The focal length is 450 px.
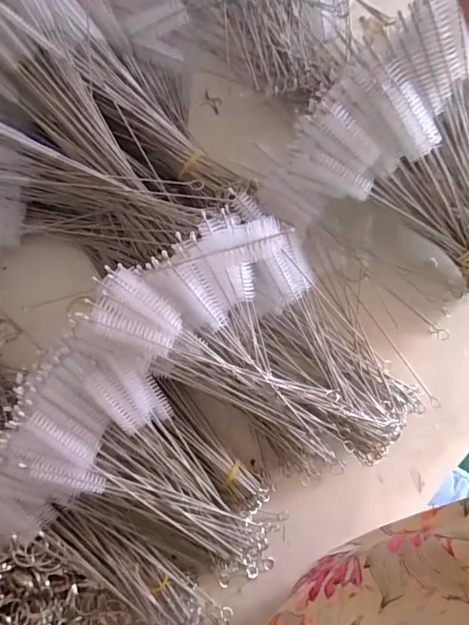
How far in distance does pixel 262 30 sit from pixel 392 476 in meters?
0.395

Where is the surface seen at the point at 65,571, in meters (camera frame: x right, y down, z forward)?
(-0.132, 0.203, 0.333)

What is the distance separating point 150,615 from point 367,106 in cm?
40.3

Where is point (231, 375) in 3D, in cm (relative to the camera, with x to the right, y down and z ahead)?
(-0.2, 4.9, 33.7)

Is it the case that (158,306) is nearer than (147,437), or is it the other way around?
(158,306)

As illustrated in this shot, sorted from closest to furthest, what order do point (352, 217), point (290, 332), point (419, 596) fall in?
point (419, 596) < point (290, 332) < point (352, 217)

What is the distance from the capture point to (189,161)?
385 mm

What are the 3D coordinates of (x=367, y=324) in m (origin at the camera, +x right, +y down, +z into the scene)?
(0.119, 0.013, 0.400)

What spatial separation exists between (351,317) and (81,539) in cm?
28.9

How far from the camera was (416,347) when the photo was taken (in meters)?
0.407

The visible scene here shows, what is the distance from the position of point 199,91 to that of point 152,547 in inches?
16.28

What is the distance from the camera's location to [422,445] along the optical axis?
38.7 centimetres

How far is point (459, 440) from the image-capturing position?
15.36 inches

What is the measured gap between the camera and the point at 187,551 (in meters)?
0.352

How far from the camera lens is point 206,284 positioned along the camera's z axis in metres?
0.327

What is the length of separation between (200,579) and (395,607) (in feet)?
0.658

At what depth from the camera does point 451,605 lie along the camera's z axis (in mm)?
181

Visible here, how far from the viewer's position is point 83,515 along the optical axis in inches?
13.47

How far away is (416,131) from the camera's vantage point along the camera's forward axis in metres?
0.327

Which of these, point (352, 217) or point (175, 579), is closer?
point (175, 579)

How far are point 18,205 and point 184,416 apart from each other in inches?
8.82

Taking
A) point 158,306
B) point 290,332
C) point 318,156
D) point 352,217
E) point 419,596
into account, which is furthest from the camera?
point 352,217

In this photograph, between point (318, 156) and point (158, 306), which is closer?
point (158, 306)
